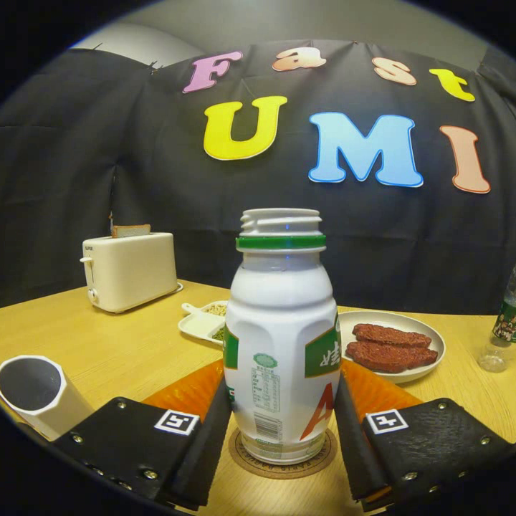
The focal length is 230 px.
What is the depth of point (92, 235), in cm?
89.9
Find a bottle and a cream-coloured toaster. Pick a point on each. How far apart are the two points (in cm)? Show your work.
Bottle: pixel (282, 335), depth ≈ 8.7 cm
Cream-coloured toaster: pixel (128, 264), depth ≈ 44.5 cm
Difference across the image ≈ 35.4 cm
Depth difference = 44.5 - 8.7 = 35.8 cm
Total distance = √(difference across the image² + depth difference²) = √(35.4² + 35.8²) = 50.3 cm
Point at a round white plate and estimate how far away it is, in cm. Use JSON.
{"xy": [386, 319], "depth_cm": 38.2}
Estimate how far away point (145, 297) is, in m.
0.486
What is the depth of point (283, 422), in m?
0.095
